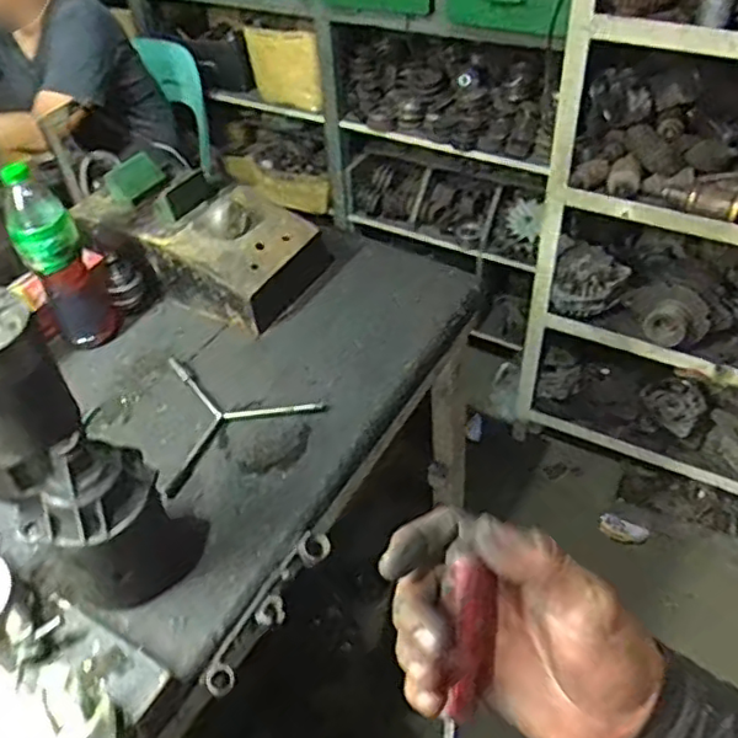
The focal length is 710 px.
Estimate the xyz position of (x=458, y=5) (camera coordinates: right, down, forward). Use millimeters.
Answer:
(197, -805, 1568)

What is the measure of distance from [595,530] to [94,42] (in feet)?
5.354

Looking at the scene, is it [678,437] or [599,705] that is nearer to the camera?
[599,705]

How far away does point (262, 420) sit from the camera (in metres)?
0.925

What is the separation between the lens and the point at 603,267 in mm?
1554

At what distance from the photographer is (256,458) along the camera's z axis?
0.891 m

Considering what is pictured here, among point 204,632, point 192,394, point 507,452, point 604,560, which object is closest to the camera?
point 204,632

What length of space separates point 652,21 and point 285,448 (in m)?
0.925

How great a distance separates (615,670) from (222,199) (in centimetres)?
92.5

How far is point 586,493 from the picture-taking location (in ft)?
6.273

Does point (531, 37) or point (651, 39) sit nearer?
point (651, 39)

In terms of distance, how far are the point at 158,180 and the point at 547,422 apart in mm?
1224

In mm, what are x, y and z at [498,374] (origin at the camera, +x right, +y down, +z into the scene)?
(392, 17, 2137)

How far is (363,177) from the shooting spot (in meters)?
2.073

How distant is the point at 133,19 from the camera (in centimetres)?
213.3

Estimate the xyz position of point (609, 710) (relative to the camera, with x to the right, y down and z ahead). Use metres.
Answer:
(0.107, 0.152, 0.316)

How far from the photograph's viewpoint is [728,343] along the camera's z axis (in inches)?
59.37

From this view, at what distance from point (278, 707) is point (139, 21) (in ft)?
6.401

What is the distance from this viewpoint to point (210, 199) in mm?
1095

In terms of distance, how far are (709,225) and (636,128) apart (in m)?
0.291

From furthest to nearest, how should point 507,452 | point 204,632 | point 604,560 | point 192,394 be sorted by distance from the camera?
point 507,452
point 604,560
point 192,394
point 204,632

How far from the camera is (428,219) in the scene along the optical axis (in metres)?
2.066
